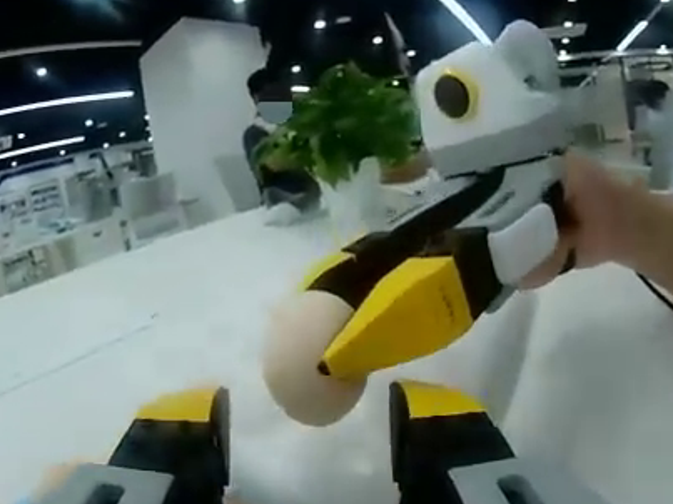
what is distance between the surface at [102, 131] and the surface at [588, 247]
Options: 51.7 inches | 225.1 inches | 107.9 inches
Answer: 225.1 inches
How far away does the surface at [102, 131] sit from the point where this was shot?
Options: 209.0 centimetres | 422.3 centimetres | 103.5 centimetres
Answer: 422.3 centimetres
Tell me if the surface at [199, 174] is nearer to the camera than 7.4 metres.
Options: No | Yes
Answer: Yes
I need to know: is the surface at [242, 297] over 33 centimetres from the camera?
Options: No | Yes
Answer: Yes
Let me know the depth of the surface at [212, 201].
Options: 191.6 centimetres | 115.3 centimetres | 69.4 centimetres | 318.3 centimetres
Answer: 318.3 centimetres
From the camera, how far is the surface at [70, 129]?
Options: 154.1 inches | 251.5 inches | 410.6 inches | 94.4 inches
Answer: 154.1 inches
